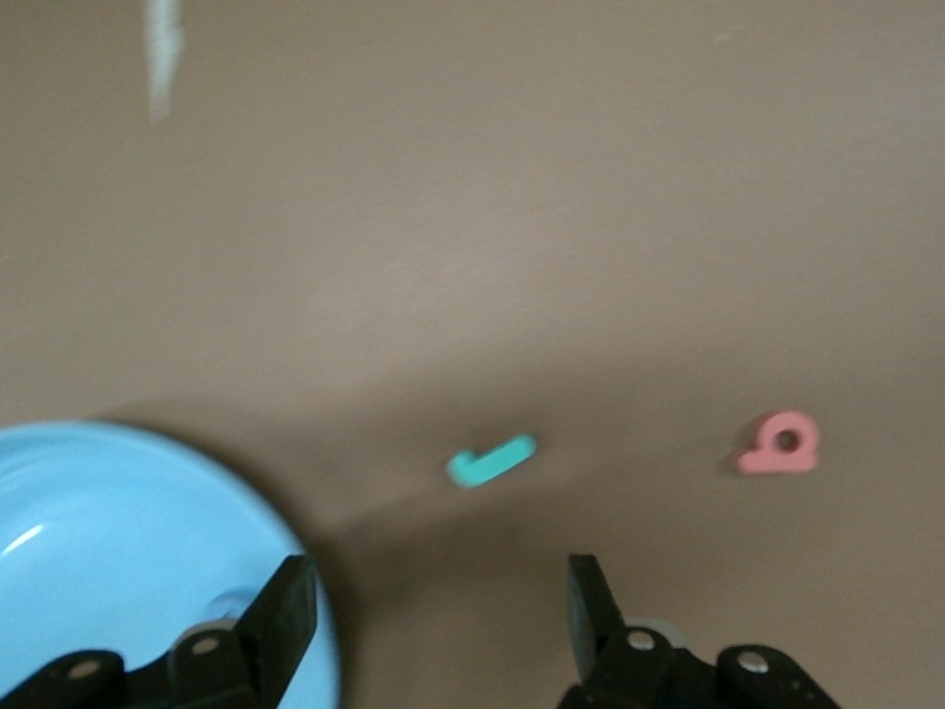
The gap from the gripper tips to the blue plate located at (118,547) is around 15.0 cm.
